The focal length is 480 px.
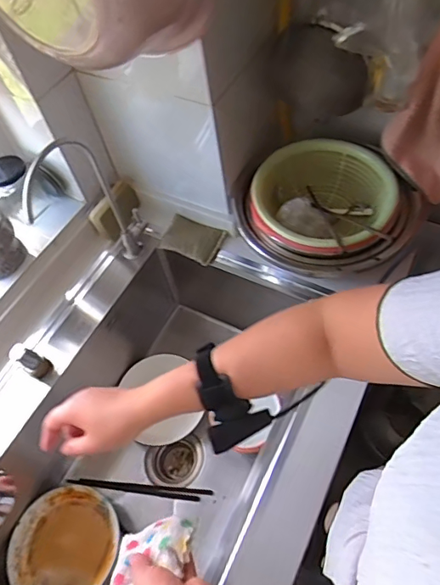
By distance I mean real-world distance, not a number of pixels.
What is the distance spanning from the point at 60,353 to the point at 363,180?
745mm

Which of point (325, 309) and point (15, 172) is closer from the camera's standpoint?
point (325, 309)

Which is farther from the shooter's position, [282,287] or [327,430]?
[282,287]

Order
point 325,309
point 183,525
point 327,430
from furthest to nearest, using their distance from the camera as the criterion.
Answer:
point 327,430 → point 183,525 → point 325,309

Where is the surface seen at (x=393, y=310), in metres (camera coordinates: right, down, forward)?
(0.137, 0.014, 0.370)

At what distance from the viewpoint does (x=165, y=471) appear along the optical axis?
955mm

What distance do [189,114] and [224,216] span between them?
0.765ft

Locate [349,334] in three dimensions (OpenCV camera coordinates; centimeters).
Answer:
(12.1, 3.9, 44.1)

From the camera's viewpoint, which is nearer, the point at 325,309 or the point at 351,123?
the point at 325,309

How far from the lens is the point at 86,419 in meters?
0.52

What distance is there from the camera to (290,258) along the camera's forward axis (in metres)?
0.77

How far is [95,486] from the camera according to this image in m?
0.91

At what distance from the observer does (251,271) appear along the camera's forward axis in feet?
2.89

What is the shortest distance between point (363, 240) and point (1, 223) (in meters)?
0.58

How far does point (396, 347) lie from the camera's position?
373mm

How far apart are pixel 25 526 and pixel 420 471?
76.2cm

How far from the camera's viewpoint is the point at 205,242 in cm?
92.4

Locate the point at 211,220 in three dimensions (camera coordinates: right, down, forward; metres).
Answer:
(-0.016, -0.142, 0.917)

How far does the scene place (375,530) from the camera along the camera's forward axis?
1.072 ft

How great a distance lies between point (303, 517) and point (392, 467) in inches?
17.48

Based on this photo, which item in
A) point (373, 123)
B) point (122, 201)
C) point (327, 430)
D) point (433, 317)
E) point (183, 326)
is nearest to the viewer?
point (433, 317)

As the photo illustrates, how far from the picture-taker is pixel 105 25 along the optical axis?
49.3 centimetres

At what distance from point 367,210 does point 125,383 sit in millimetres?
570
